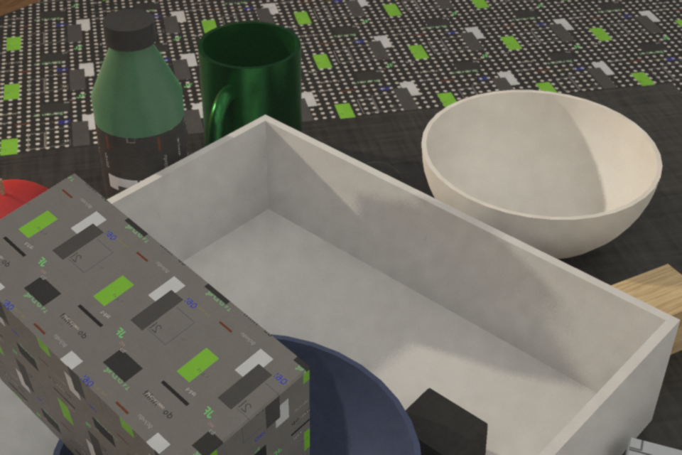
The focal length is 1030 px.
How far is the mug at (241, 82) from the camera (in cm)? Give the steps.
Physical size ≈ 7.0 cm
Opposite edges: (200, 85), (300, 78)
Size in the image = sqrt((300 - 200)^2 + (85 - 78)^2) = 100 px
Depth = focal length * physical size / size in the image = 1030 * 7.0 / 100 = 72.1 cm
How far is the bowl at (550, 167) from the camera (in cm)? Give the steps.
Physical size ≈ 15.6 cm
Opposite edges: (438, 112), (641, 212)
Size in the image = sqrt((641 - 438)^2 + (212 - 112)^2) = 226 px
Depth = focal length * physical size / size in the image = 1030 * 15.6 / 226 = 71.1 cm
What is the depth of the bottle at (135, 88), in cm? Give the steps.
Physical size ≈ 10.2 cm
Opposite edges: (124, 9), (148, 176)
Size in the image = sqrt((148 - 124)^2 + (176 - 9)^2) = 169 px
Depth = focal length * physical size / size in the image = 1030 * 10.2 / 169 = 62.2 cm
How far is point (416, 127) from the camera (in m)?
0.82
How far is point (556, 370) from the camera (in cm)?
60.2
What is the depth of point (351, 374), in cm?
52.7
